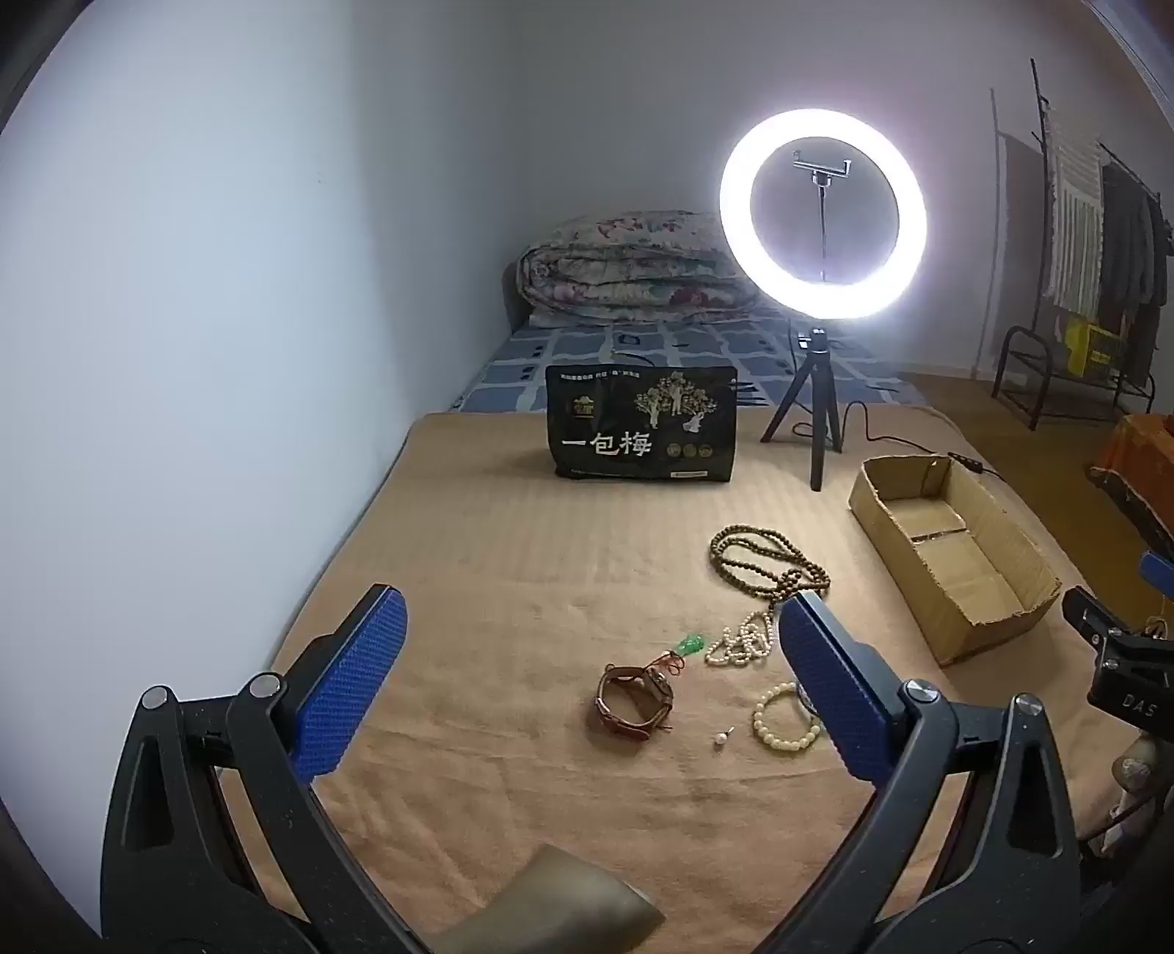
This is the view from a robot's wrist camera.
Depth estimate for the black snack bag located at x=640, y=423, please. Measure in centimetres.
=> Approx. 55.5cm
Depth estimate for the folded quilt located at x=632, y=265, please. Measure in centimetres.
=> Approx. 118.5cm
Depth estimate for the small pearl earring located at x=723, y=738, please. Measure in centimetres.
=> Approx. 28.1cm
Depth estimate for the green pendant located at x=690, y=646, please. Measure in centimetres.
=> Approx. 36.1cm
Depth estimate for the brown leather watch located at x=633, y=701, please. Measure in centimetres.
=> Approx. 32.2cm
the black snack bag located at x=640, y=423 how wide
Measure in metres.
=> Approx. 0.144m
